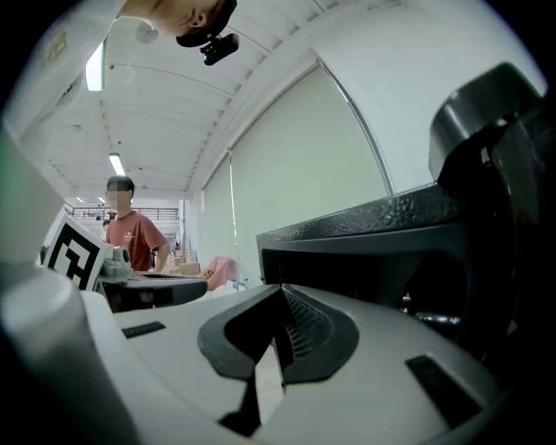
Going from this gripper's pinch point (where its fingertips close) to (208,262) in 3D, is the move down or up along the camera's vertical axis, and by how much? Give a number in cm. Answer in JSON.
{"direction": "down", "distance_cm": 85.8}

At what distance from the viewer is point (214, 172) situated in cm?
245.7

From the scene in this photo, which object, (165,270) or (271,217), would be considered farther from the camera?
(165,270)

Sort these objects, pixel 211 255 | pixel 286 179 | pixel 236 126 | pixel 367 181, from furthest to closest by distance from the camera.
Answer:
pixel 211 255
pixel 236 126
pixel 286 179
pixel 367 181

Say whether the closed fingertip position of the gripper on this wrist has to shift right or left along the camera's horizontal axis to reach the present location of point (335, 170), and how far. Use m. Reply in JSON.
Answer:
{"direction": "right", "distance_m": 0.378}

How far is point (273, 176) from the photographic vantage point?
1.228 metres

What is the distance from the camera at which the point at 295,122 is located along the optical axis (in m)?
1.022

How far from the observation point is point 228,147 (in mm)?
1906

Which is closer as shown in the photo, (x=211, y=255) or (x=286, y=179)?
(x=286, y=179)

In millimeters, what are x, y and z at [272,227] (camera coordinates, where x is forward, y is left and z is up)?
(1239, 75, -61)

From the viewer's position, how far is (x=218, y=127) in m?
1.757

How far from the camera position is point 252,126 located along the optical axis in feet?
4.939

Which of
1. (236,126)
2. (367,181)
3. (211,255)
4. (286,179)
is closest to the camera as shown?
(367,181)

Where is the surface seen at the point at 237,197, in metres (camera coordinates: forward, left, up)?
(1.726, 0.581, 0.317)

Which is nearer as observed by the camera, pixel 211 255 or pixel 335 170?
pixel 335 170

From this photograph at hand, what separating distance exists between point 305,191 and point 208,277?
5.123 feet

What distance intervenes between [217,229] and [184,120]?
1.914 metres

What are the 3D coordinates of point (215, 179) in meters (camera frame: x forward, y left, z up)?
(2.402, 1.284, 0.828)

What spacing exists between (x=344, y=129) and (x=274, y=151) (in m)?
0.690

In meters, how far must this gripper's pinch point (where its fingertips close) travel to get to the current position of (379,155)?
0.855

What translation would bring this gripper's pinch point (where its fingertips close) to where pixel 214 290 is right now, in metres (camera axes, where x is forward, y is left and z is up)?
(1.235, 0.769, -0.768)

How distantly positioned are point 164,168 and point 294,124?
3.186m

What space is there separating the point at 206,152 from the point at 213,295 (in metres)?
2.514

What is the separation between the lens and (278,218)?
3.878 ft

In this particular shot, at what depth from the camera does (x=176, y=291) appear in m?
0.111

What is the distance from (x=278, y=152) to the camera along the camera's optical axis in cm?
118.0

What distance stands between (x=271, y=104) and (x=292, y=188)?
113.8 cm
